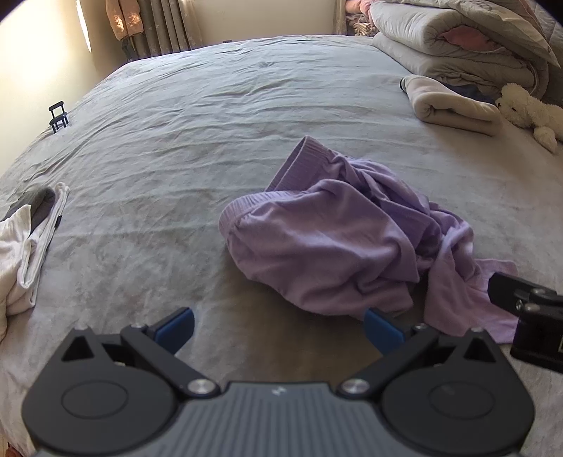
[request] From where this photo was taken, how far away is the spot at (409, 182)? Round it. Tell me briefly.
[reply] Looks like 28 cm.
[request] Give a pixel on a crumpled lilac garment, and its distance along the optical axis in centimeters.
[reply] (337, 242), 17 cm
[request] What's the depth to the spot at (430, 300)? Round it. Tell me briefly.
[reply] 17 cm or so.
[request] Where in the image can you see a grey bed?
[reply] (210, 122)
